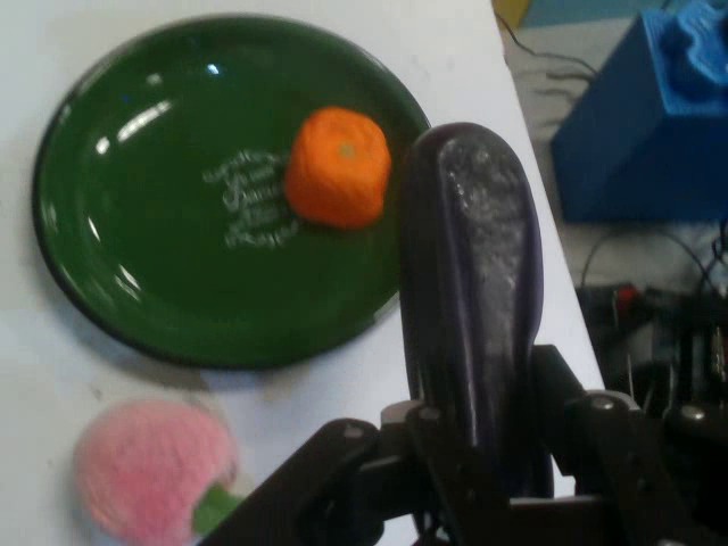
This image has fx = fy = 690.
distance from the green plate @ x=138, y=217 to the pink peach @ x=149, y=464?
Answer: 14.6 cm
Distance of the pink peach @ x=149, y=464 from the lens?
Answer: 29.6 cm
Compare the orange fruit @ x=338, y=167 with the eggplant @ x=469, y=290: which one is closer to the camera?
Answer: The eggplant
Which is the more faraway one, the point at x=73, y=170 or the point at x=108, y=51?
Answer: The point at x=108, y=51
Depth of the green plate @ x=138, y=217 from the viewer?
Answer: 38.3 cm
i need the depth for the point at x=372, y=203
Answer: 37.2 cm
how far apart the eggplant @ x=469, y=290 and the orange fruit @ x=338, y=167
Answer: 19.4 cm
